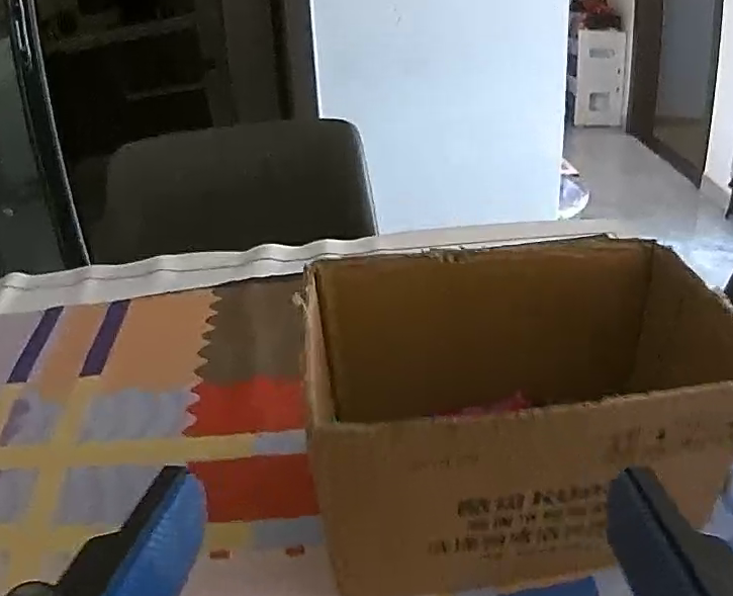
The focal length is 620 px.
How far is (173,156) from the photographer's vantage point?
816 millimetres

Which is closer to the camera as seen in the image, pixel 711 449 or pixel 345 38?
pixel 711 449

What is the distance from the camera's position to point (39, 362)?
569 millimetres

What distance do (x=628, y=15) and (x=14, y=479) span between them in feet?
12.068

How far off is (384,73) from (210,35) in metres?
0.529

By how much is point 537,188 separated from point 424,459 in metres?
1.390

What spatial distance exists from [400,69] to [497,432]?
4.103 ft

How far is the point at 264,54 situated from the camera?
4.819 ft

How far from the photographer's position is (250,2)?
4.629ft

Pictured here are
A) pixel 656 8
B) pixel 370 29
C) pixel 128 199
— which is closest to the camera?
pixel 128 199

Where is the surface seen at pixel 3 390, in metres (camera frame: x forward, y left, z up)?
(0.533, 0.359, -0.088)

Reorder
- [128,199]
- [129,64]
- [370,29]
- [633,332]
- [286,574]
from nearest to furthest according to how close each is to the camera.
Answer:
[286,574], [633,332], [128,199], [370,29], [129,64]

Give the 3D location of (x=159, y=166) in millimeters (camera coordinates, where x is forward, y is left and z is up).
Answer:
(814, 287, 181)

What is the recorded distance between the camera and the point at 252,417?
48.8cm

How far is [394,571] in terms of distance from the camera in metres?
0.320

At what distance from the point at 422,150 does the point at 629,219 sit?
4.469 feet

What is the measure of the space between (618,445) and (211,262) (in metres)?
0.551

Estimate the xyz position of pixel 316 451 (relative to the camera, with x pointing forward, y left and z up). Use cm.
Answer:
(26.4, 2.2, -6.7)

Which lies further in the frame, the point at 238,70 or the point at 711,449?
the point at 238,70

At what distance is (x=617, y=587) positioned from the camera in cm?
32.7

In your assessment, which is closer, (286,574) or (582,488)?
(582,488)

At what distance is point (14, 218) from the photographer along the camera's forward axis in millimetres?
1636

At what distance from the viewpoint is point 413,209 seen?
1.556 metres
